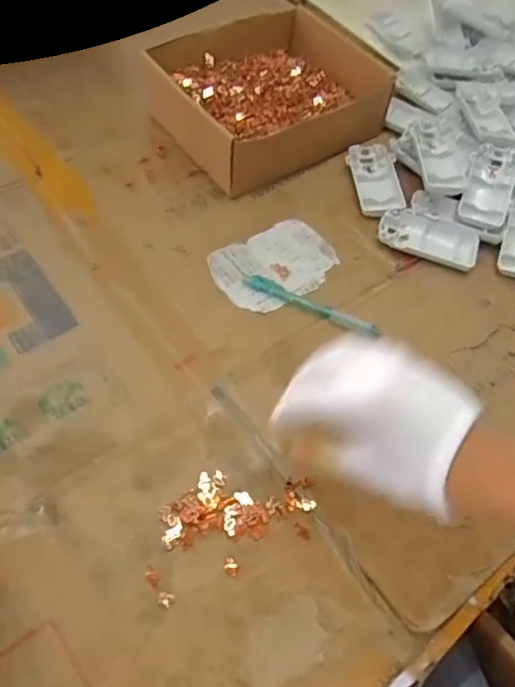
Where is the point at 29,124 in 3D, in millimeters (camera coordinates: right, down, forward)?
(-242, -232, 609)

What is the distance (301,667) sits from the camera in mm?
362

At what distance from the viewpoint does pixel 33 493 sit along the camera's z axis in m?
0.401

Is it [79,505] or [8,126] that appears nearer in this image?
[79,505]

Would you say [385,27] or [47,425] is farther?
[385,27]

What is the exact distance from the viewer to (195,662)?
358 mm

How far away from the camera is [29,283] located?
0.491 m

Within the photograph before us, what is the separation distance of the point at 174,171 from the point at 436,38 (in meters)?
0.390

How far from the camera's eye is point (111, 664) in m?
0.354

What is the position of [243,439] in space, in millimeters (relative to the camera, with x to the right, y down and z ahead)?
(-11, 73, 435)

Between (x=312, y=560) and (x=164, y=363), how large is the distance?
0.615 feet

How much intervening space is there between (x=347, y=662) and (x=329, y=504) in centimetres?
10.0

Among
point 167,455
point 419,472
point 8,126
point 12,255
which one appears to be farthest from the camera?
point 8,126

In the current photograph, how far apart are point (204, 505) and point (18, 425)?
0.151m

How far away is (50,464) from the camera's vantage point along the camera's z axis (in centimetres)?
41.2

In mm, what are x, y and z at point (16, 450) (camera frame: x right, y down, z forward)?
(-175, 77, 415)

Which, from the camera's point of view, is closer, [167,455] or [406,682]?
[406,682]

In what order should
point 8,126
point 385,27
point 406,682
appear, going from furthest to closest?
point 385,27 > point 8,126 > point 406,682

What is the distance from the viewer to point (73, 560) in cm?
38.2

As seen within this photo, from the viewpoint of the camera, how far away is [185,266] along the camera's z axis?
1.712ft

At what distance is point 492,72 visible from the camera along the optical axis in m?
0.689

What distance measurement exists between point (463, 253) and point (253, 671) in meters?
0.406

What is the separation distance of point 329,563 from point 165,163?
0.417 meters
